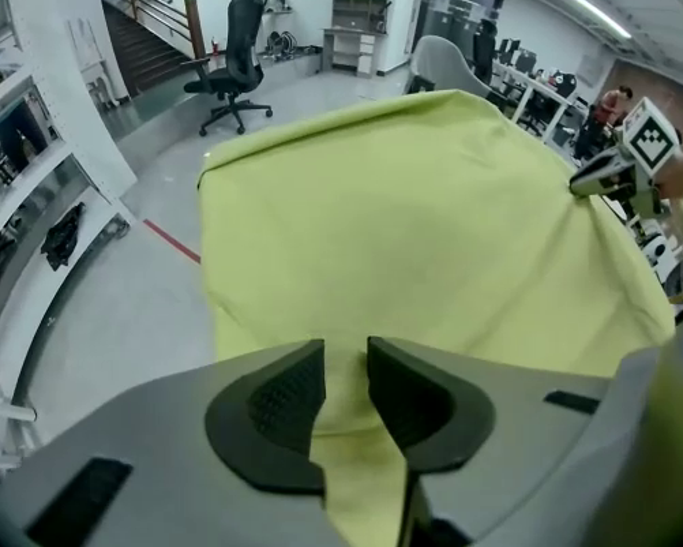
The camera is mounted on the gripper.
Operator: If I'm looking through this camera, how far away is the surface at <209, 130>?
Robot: The surface at <209, 130> is at a depth of 135.1 cm.
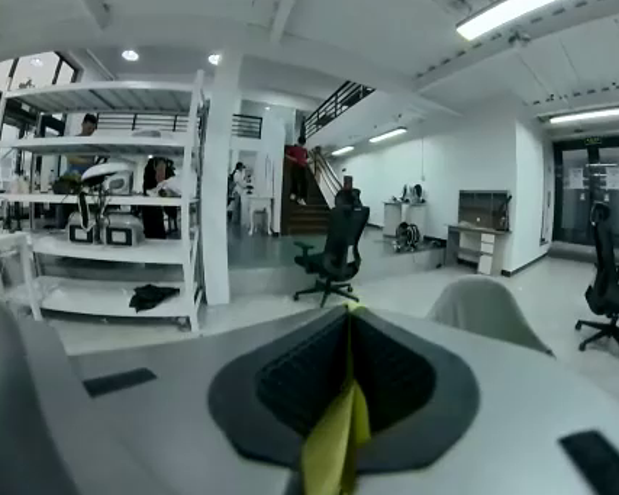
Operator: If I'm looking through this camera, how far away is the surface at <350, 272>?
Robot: The surface at <350, 272> is at a depth of 198.5 cm.
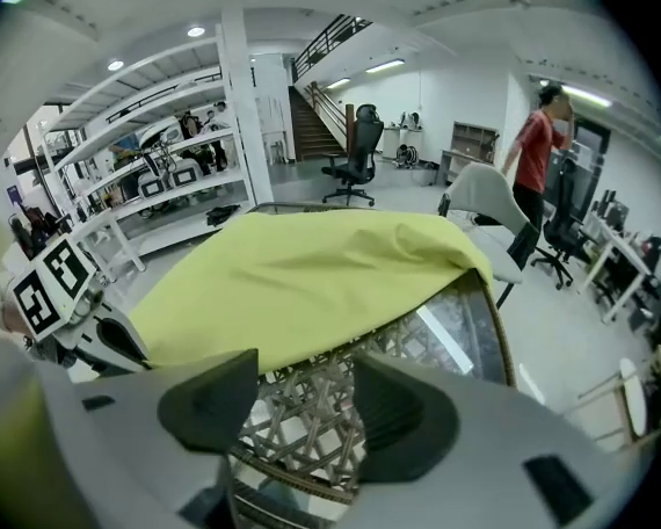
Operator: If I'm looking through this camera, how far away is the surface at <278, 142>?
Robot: The surface at <278, 142> is at a depth of 331.6 cm.
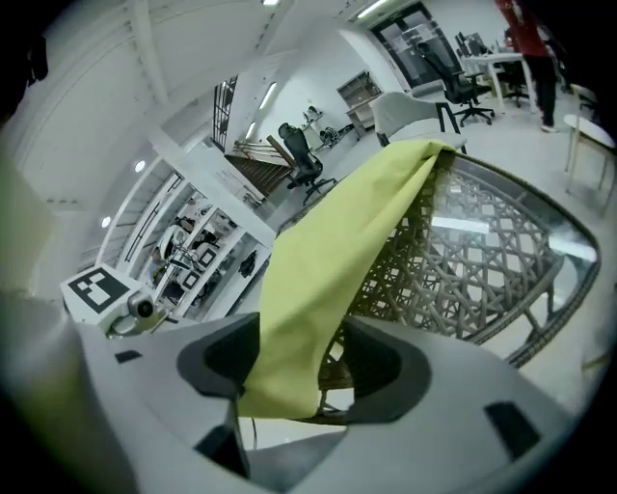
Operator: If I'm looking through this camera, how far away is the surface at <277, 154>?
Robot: The surface at <277, 154> is at a depth of 420.7 cm.
